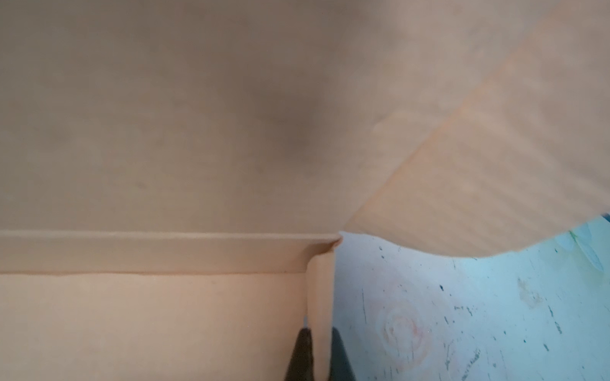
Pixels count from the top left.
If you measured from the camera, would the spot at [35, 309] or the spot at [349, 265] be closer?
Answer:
spot at [35, 309]
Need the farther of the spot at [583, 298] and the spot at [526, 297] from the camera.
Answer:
spot at [583, 298]
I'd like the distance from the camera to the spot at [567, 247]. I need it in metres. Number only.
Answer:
0.29
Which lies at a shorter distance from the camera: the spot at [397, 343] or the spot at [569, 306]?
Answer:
spot at [397, 343]
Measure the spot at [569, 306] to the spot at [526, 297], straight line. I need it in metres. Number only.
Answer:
0.07
